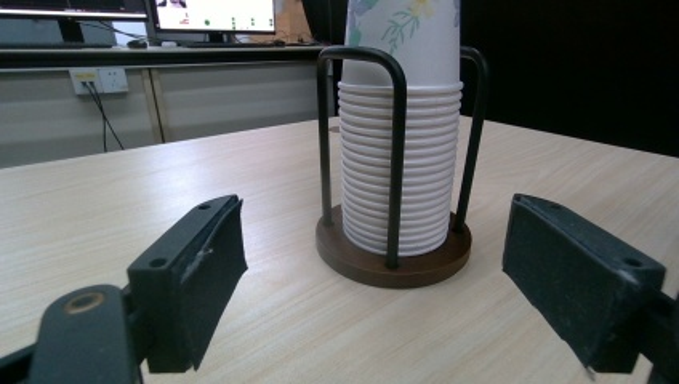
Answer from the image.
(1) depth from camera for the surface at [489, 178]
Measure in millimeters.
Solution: Around 366 millimeters
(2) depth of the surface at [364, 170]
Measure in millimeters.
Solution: Around 201 millimeters
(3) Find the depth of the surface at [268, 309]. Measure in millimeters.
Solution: Around 189 millimeters
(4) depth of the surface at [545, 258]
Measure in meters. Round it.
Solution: Around 0.08 meters
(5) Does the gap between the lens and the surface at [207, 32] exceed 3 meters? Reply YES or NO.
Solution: NO
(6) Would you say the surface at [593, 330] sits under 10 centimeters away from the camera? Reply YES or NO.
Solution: YES
